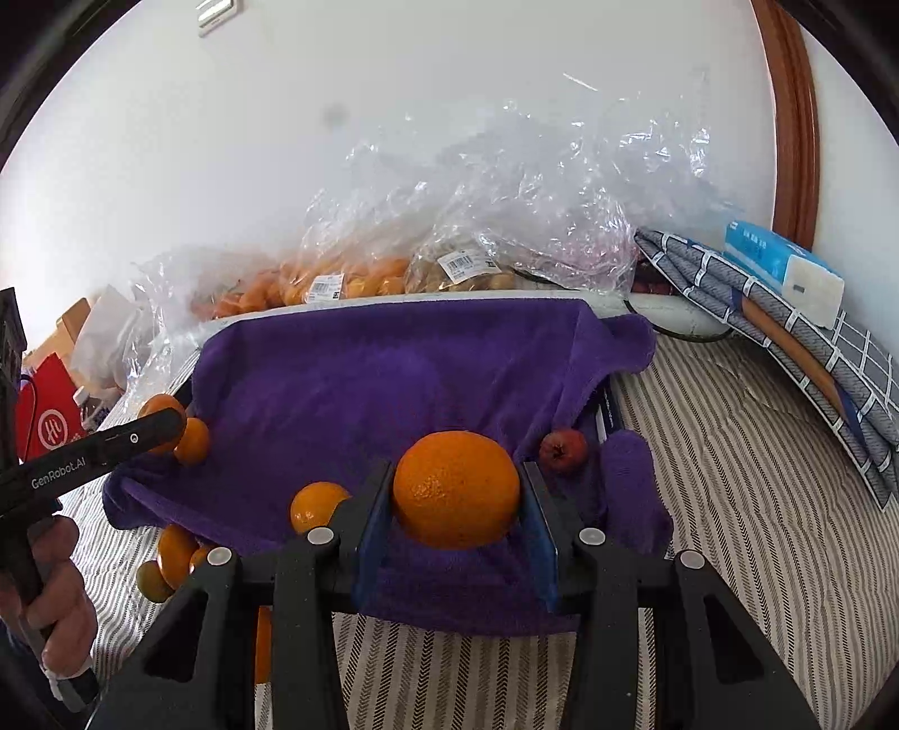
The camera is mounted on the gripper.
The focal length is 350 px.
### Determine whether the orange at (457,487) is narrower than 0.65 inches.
No

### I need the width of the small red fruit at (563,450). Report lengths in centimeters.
2 centimeters

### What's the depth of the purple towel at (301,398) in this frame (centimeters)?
24 centimeters

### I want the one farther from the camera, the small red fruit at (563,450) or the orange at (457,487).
The small red fruit

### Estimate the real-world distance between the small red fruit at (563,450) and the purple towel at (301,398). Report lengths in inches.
7 inches

